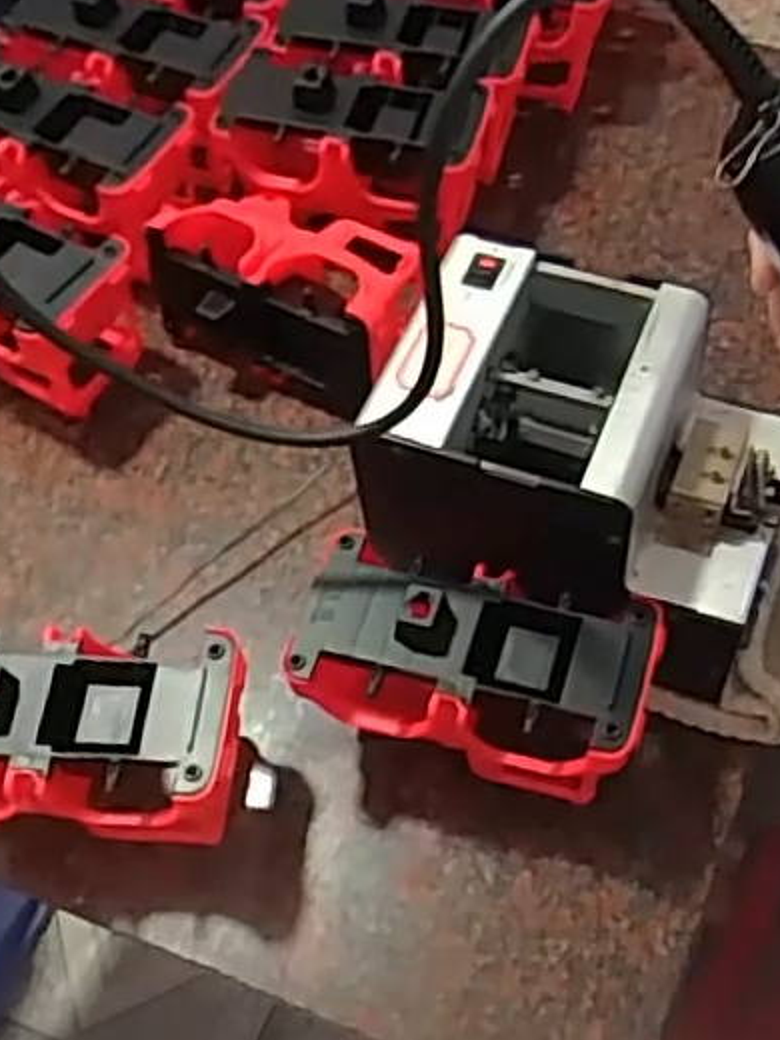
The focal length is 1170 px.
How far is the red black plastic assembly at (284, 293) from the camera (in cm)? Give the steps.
Edge pixels: (148, 229), (398, 340)
True size ≈ 15.5 cm
Size in the image = √((398 − 148)² + (340 − 229)²) = 274 px
Distance from the camera = focal length × true size / size in the image = 1170 × 15.5 / 274 = 66.2 cm
